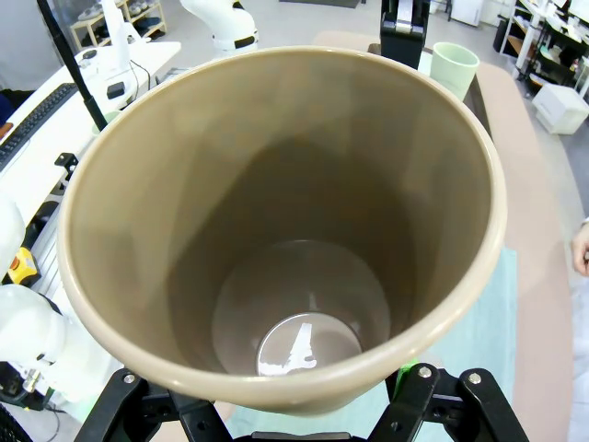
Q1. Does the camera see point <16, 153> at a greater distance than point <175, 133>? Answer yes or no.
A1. yes

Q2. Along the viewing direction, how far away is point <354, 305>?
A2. 0.148 metres

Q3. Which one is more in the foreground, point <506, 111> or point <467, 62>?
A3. point <467, 62>

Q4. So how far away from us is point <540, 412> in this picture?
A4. 0.314 metres

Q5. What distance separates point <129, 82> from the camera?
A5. 0.898 metres

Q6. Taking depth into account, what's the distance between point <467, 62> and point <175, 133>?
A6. 0.591 metres

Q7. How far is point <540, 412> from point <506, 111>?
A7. 0.648 metres

